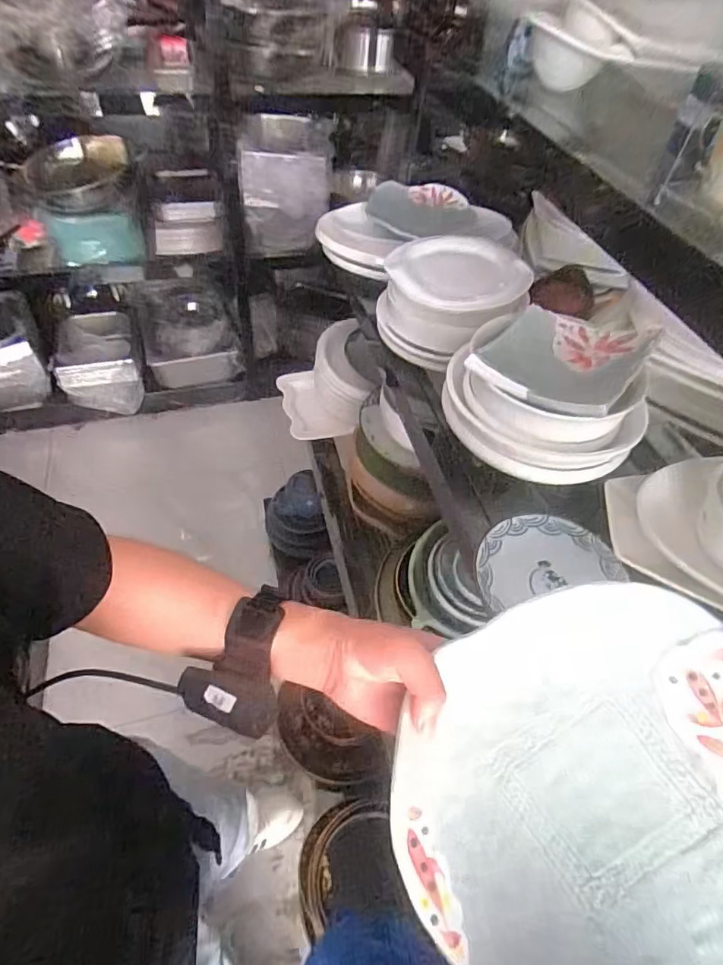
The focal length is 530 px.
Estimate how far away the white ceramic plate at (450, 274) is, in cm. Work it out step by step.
Endpoints: (386, 274), (534, 275)
True size ≈ 22.3 cm
Apparent size = √((534 − 386)² + (275 − 274)²) = 148 px
Distance = focal length × true size / apparent size = 530 × 22.3 / 148 = 79.9 cm
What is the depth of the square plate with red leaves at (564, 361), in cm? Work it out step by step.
Endpoints: (476, 348), (632, 383)
True size ≈ 19.4 cm
Apparent size = √((632 − 476)² + (383 − 348)²) = 160 px
Distance = focal length × true size / apparent size = 530 × 19.4 / 160 = 64.3 cm
